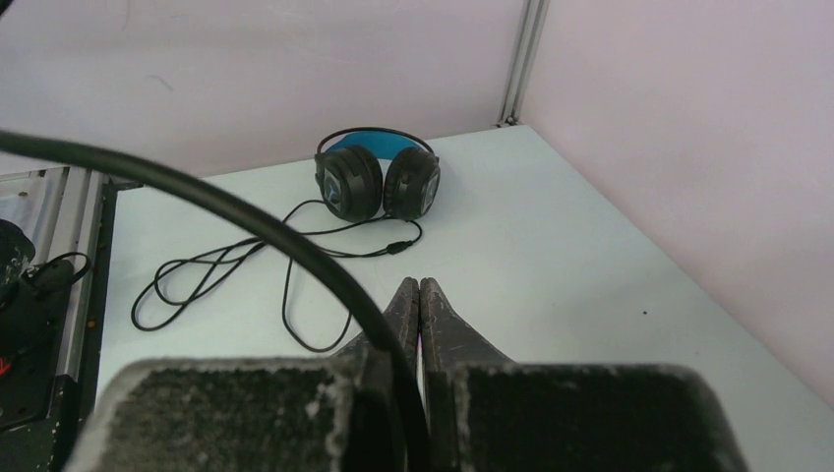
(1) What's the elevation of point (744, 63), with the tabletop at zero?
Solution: 0.251 meters
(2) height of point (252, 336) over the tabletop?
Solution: 0.000 meters
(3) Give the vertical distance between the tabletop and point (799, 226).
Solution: 0.138 meters
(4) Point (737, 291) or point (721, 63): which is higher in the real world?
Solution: point (721, 63)
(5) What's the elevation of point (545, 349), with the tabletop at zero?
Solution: 0.000 meters
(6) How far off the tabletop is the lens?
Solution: 0.415 meters
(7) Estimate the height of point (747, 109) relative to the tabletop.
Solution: 0.213 meters
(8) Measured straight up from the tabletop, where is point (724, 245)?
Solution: 0.064 meters
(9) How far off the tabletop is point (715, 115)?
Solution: 0.189 meters
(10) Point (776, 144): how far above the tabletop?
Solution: 0.196 meters
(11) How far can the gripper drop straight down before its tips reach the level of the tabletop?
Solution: 0.297 meters
